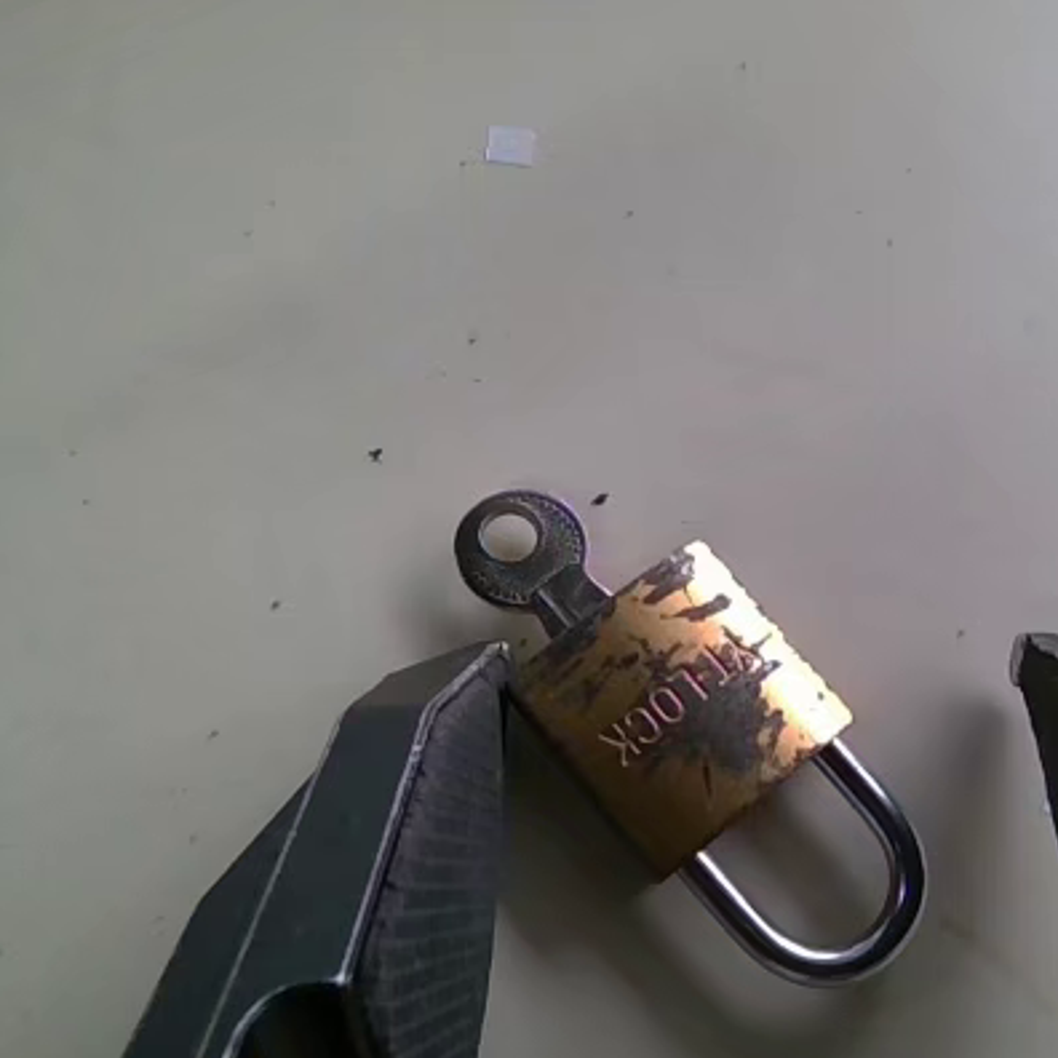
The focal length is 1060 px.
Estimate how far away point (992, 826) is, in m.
0.106
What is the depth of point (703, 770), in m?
0.093
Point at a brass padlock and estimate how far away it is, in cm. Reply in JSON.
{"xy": [666, 690], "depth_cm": 9.5}
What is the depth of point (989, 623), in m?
0.115
